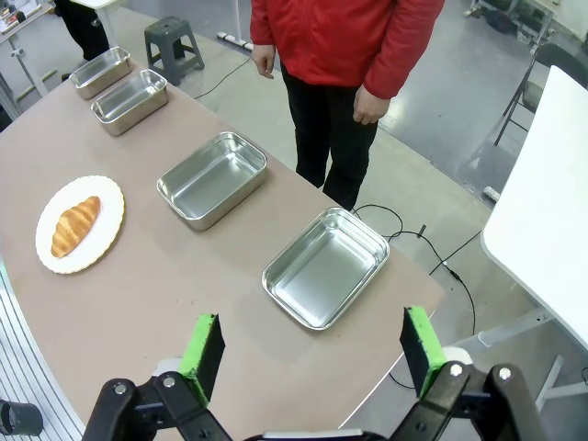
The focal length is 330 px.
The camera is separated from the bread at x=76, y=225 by 53.5 centimeters.
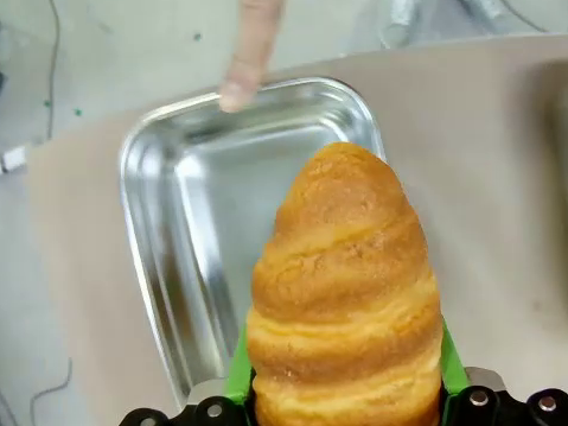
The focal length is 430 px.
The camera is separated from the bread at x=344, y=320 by 9.8 centimeters.
